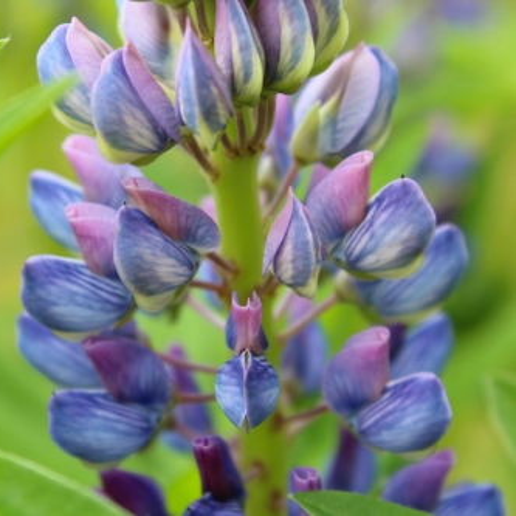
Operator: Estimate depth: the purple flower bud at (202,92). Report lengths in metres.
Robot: approximately 0.184 m
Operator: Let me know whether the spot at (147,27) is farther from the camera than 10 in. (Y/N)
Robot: N
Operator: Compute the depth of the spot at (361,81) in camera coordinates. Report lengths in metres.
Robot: approximately 0.209 m
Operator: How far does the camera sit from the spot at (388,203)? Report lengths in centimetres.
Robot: approximately 19.6 cm
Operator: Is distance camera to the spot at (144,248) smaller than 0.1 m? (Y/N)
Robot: N
